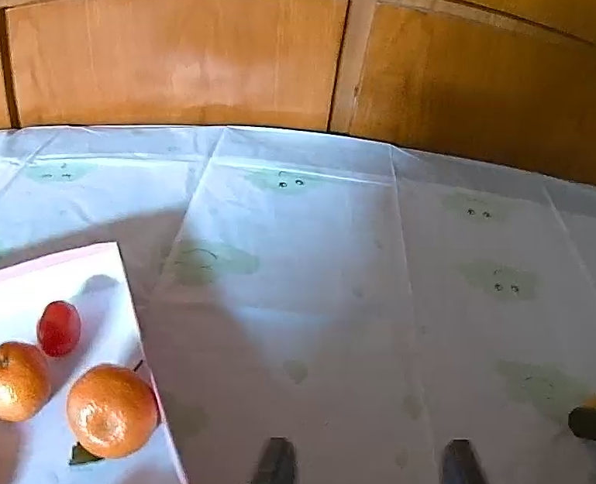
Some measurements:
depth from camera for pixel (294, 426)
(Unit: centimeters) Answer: It's roughly 22.0 cm from the lens.
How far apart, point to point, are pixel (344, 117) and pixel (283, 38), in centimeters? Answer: They're about 10.7 cm apart.
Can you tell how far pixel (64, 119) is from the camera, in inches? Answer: About 19.1 in from the camera.
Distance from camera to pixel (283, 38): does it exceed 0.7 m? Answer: no
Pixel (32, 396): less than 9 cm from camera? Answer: no
